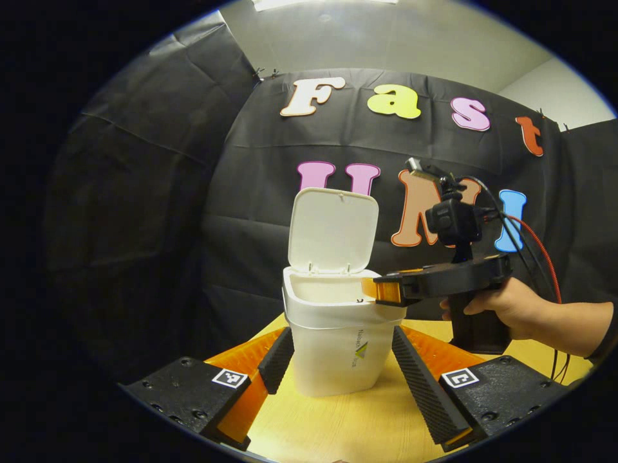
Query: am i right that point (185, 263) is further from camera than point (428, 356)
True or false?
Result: true
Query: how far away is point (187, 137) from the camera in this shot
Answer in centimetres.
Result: The estimated depth of point (187, 137) from the camera is 59.1 centimetres.
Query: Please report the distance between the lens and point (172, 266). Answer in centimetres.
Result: The z-distance from the camera to point (172, 266) is 67.6 centimetres.
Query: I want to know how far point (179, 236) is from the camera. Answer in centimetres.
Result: From the lens, point (179, 236) is about 70.0 centimetres away.
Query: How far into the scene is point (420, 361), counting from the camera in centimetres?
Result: Along the camera's viewing axis, point (420, 361) is 7.7 centimetres out.
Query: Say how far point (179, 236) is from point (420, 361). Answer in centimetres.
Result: The straight-line distance between point (179, 236) and point (420, 361) is 85.6 centimetres.
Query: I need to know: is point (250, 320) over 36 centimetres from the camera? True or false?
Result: true
